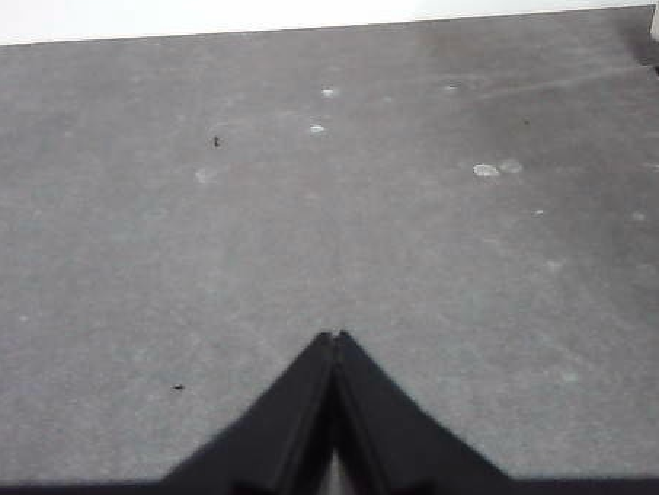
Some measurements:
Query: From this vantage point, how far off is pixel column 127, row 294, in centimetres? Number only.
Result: 33.9
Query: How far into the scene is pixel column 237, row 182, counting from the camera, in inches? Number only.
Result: 17.0
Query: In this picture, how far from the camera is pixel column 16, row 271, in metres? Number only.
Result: 0.359
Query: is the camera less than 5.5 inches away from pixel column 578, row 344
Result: no
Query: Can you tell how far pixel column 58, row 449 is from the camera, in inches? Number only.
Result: 10.4
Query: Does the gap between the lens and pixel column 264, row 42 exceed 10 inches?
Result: yes
